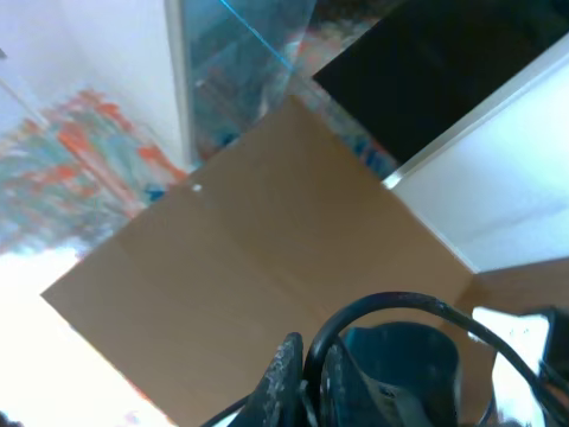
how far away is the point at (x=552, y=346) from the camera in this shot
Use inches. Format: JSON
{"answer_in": 8.7}
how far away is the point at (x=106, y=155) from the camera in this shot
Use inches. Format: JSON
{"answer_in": 99.0}
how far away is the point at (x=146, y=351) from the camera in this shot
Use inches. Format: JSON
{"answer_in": 34.5}
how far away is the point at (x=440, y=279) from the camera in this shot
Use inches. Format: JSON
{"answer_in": 42.8}
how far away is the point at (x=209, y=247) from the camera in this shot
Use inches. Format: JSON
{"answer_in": 38.1}
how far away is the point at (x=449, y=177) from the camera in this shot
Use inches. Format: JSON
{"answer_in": 36.1}
